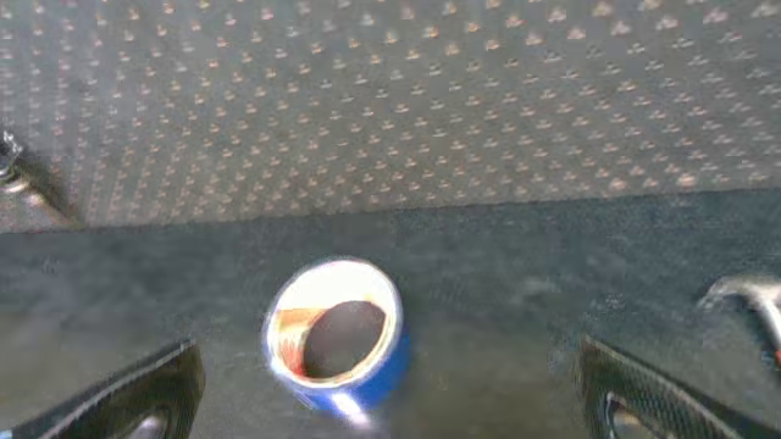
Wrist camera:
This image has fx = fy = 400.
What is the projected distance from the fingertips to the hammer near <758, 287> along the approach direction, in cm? 13.5 cm
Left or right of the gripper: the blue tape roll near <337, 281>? left
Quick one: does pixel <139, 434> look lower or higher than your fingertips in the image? lower
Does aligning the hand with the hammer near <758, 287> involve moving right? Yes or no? yes
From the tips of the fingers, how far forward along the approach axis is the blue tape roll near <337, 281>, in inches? 6.5 in
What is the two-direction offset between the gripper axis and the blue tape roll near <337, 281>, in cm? left: 4.1 cm and down: 10.2 cm
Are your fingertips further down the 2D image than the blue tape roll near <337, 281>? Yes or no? yes
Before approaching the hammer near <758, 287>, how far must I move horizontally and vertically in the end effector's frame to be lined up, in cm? right: 23.3 cm and down: 8.2 cm
